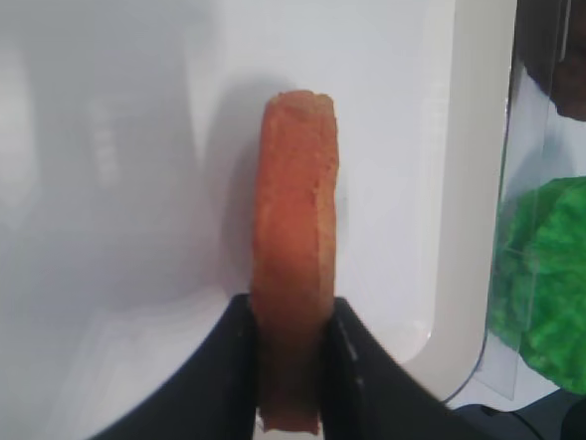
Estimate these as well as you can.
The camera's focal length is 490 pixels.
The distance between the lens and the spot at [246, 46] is 164 millimetres.
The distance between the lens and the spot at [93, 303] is 163 millimetres.
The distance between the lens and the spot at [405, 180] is 215 millimetres.
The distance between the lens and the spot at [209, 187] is 171 millimetres.
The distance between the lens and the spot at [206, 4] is 154 millimetres.
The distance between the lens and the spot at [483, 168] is 216 millimetres.
